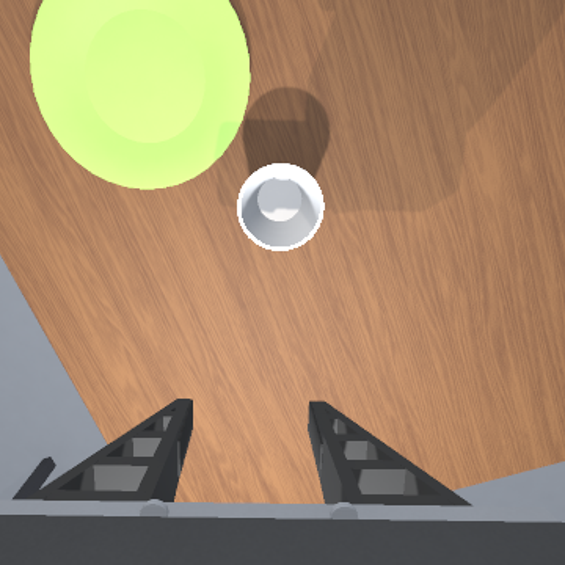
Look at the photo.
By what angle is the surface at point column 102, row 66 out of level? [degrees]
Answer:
0
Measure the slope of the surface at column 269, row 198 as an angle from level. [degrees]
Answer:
0
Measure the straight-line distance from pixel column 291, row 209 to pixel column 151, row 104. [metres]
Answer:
0.172
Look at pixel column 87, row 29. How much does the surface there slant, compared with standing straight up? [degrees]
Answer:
69
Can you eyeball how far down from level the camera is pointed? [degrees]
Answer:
73
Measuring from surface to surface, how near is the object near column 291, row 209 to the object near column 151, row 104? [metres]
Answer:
0.043
